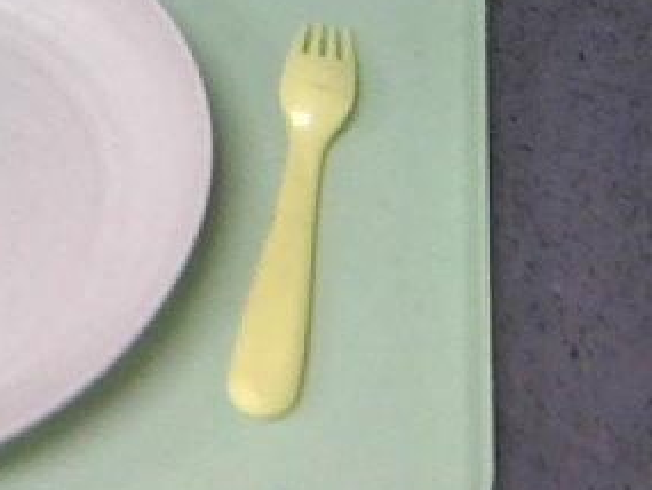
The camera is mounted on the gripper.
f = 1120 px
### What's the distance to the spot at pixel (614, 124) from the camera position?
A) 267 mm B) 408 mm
B

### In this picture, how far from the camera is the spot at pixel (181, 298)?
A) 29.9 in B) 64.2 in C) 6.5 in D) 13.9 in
D

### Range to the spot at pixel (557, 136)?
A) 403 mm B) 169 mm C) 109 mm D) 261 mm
A

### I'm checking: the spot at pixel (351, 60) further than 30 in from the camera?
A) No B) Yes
A

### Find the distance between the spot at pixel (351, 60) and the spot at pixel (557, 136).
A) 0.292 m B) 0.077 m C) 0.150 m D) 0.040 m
B

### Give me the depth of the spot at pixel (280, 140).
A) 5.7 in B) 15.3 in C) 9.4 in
B

